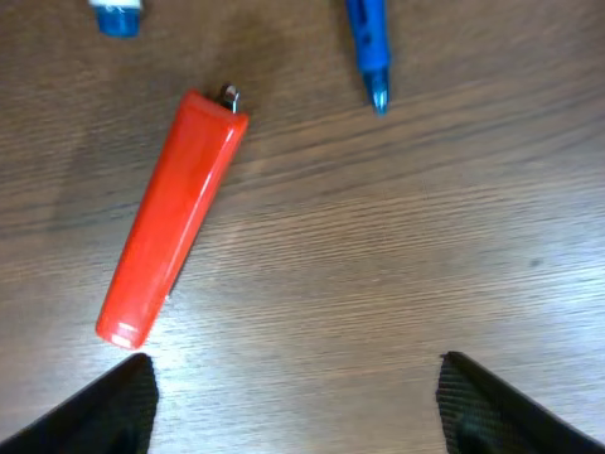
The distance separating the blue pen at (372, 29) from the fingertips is 11 centimetres.
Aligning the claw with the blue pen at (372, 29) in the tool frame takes 2 centimetres right and 7 centimetres up.
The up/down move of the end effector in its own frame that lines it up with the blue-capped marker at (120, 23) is 7 centimetres up.
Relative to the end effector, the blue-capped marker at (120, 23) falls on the left.
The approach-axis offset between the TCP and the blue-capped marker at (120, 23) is 8 centimetres.
